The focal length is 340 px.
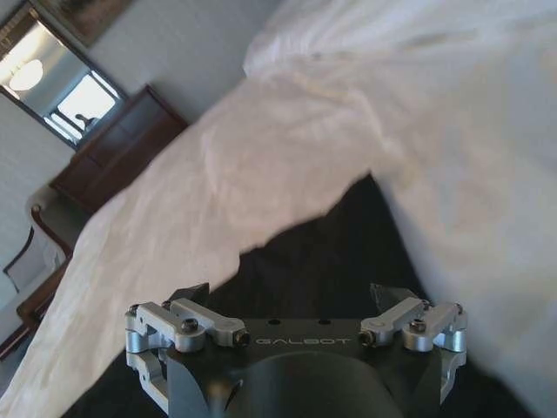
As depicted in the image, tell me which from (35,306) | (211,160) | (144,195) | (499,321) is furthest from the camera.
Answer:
(35,306)

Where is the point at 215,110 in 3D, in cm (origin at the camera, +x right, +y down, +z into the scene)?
(-22.9, -39.6, 132.2)

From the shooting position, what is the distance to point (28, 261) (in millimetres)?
3259

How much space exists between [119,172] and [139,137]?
1.158 ft

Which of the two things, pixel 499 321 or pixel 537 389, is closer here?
pixel 537 389

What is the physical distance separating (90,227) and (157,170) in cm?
41.0

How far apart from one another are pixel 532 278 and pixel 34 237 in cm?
388.4

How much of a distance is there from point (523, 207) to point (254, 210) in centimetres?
34.4

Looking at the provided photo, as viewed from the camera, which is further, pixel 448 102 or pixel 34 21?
pixel 34 21

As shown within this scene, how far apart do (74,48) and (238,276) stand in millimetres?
3264

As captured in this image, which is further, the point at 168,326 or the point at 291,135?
the point at 291,135

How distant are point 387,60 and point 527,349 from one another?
459 millimetres

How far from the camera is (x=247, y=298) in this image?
0.374 metres

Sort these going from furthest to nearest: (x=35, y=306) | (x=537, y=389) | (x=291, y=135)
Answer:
1. (x=35, y=306)
2. (x=291, y=135)
3. (x=537, y=389)

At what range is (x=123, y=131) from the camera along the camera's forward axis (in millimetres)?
2764

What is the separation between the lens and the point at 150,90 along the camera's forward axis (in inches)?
106.76

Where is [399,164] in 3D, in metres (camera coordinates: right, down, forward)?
(0.122, -0.047, 0.332)

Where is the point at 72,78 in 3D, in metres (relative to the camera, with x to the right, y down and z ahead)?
(-1.731, -1.146, 2.902)

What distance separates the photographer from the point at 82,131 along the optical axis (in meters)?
3.063

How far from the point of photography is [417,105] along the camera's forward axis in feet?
1.332

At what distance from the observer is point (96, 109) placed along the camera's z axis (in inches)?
119.56

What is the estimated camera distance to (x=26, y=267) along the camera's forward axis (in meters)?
3.280

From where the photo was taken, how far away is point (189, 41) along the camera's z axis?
3064 millimetres
